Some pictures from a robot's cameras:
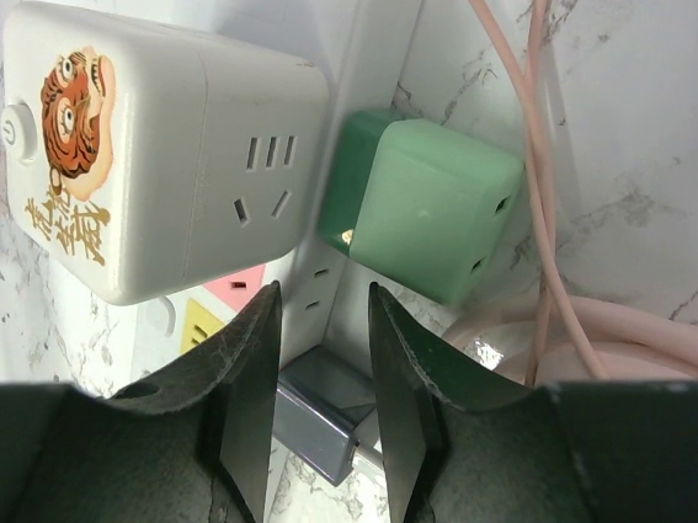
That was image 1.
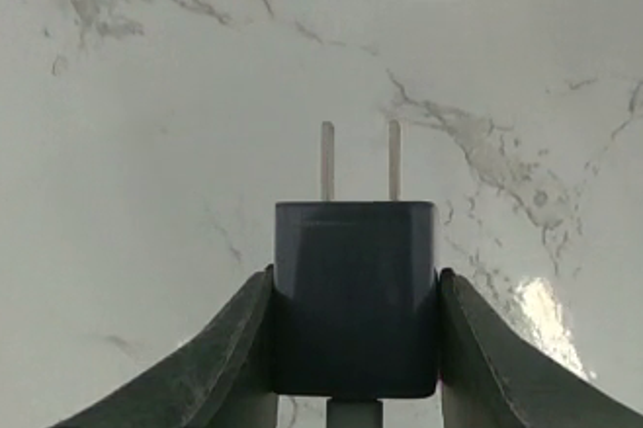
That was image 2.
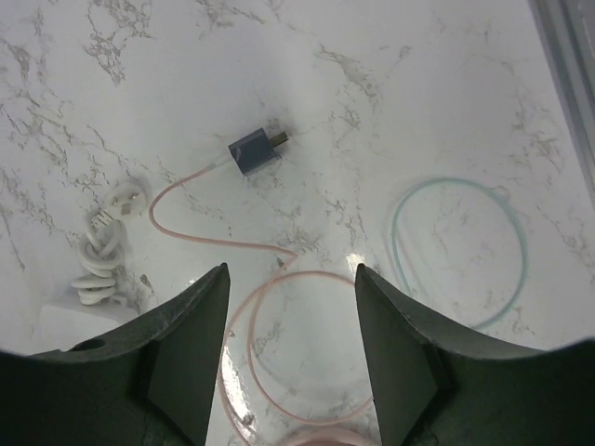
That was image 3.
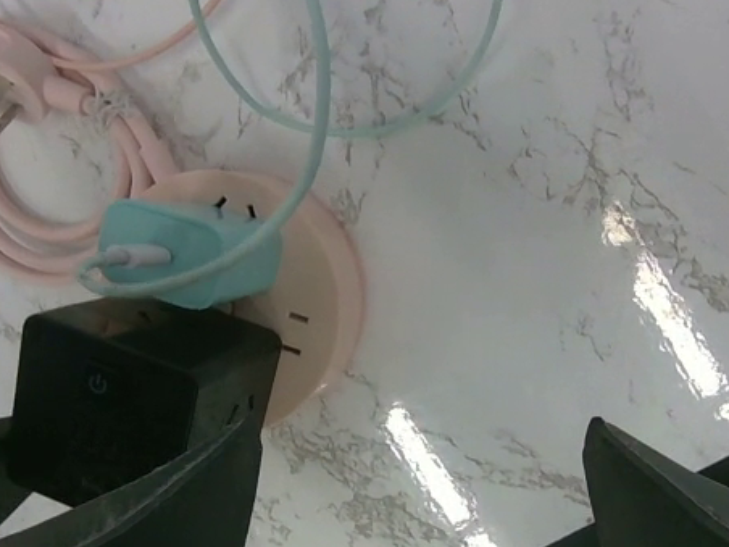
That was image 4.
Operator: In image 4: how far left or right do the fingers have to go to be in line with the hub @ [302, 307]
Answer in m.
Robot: left 0.045
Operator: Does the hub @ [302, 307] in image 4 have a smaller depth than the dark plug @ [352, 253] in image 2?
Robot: nope
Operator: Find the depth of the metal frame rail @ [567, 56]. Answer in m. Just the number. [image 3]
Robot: 0.323
